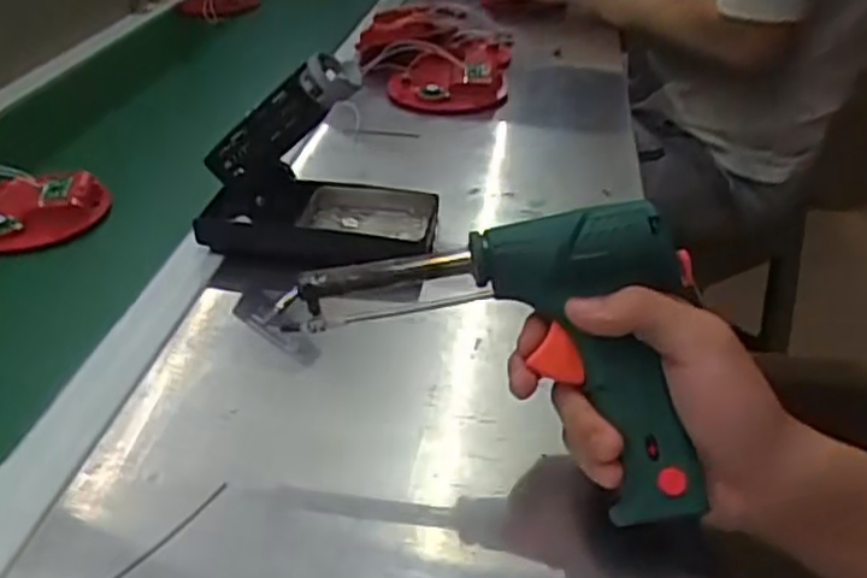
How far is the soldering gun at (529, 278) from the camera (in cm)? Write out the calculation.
Edge pixels: (282, 297), (696, 297)
Actual size ≈ 19.5 cm
Size in the image = 696 - 282 = 414 px
Focal length ≈ 800 px
Distance from the camera = focal length × actual size / size in the image = 800 × 19.5 / 414 = 37.7 cm
